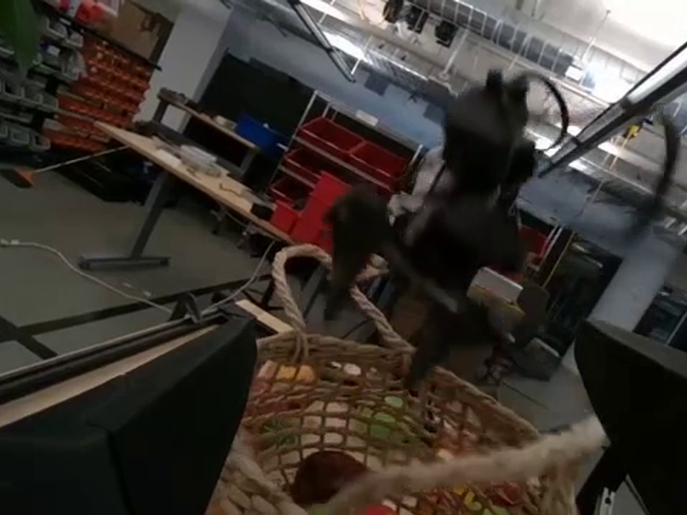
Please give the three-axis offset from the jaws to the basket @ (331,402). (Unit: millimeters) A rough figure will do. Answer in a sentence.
Seen from the gripper's frame, the fingertips reach the basket @ (331,402) by moving 59 millimetres to the left, 222 millimetres down and 274 millimetres forward.

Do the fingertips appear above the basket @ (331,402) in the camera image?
Yes.

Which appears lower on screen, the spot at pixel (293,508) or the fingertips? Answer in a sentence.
The spot at pixel (293,508) is lower in the image.

